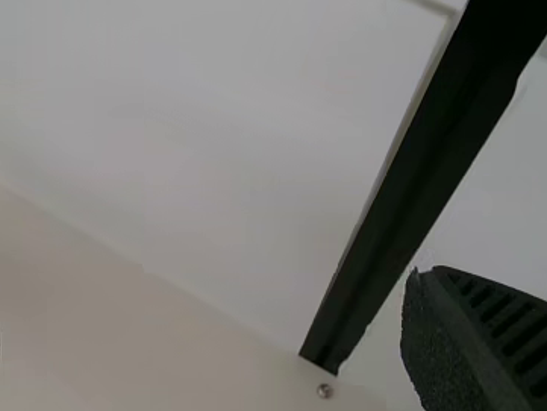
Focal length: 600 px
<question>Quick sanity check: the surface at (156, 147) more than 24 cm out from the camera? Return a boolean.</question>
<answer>true</answer>
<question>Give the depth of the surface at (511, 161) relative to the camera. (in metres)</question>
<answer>Somewhere near 0.321 m.</answer>
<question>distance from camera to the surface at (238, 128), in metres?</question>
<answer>0.399 m, roughly.</answer>
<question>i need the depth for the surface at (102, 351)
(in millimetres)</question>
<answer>I'd estimate 510 mm.</answer>
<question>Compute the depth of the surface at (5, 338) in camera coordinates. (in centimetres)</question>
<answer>The depth is 49.9 cm.</answer>
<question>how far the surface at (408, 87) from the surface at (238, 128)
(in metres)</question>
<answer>Best guess: 0.121 m.</answer>
